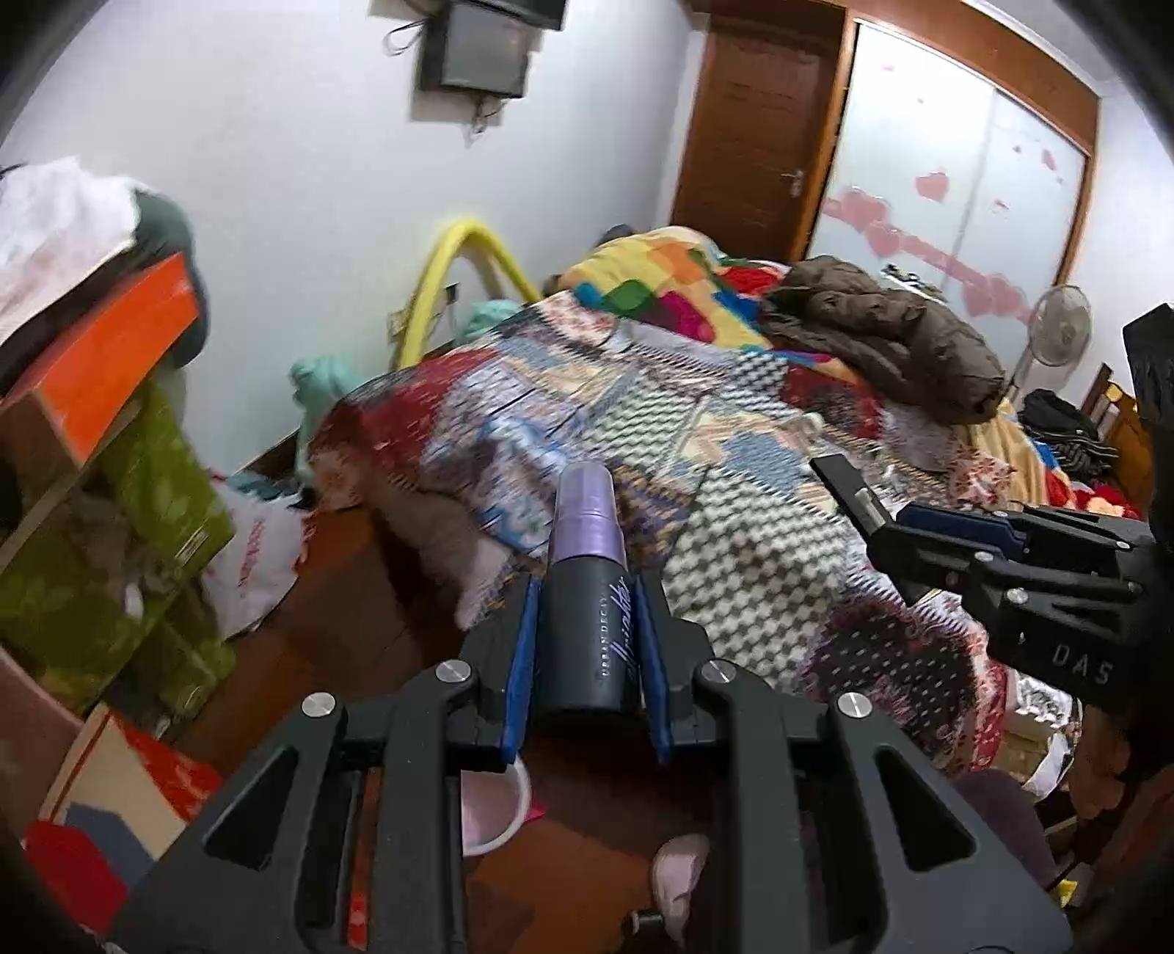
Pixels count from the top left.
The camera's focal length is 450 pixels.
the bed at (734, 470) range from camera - 54.0 centimeters
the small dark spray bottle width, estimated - 2.3 centimeters
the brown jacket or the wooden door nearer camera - the brown jacket
